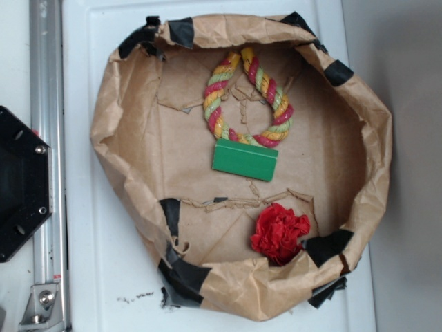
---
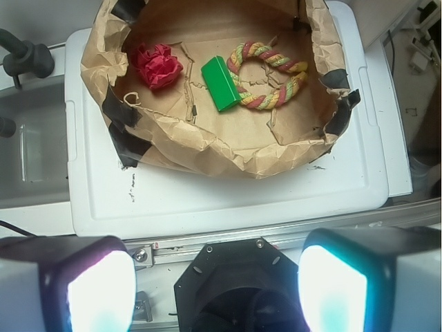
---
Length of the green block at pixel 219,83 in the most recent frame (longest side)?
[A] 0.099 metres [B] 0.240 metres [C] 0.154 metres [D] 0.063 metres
[D]
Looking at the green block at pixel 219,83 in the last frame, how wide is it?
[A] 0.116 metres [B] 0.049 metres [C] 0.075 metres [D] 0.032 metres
[D]
